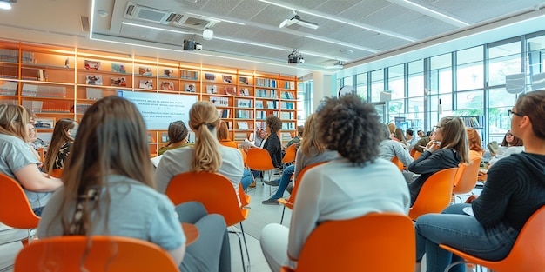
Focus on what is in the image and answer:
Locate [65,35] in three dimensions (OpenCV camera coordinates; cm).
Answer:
(-419, -205, 590)

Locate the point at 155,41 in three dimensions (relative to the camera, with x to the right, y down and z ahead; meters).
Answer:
(-2.69, -2.18, 6.70)

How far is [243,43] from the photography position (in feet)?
23.1

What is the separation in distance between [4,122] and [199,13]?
3922mm

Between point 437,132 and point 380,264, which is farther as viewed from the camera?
point 437,132

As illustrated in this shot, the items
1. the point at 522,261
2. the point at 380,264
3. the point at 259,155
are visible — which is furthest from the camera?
the point at 259,155

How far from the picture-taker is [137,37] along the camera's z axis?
21.2ft

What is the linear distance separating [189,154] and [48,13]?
4.94 meters

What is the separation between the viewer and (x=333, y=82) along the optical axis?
1044 centimetres

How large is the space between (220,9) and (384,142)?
381 cm

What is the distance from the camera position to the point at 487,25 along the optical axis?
6.09 metres

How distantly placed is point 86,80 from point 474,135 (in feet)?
25.7

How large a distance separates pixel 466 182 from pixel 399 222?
2.71 m

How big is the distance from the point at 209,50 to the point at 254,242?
19.3 feet

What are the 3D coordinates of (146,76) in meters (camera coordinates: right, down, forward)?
(-3.29, -1.57, 7.61)

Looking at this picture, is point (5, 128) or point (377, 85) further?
point (377, 85)

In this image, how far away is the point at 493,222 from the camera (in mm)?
1373

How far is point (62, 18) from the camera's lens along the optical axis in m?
5.13

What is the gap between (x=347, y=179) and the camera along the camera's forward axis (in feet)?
3.42

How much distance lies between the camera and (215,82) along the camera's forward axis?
873 cm

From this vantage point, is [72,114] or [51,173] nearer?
[51,173]

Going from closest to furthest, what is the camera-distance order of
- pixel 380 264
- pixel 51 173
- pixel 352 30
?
pixel 380 264 → pixel 51 173 → pixel 352 30

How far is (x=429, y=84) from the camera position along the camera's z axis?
900 cm
